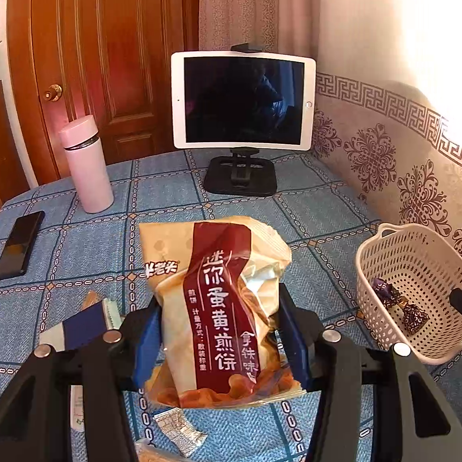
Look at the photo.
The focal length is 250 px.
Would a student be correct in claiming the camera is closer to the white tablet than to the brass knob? Yes
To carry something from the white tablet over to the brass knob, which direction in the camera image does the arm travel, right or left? Left
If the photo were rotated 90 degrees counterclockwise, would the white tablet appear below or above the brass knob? Above
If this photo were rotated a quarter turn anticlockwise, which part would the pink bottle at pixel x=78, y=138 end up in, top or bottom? Bottom
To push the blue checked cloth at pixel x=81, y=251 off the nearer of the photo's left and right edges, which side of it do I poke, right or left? Right
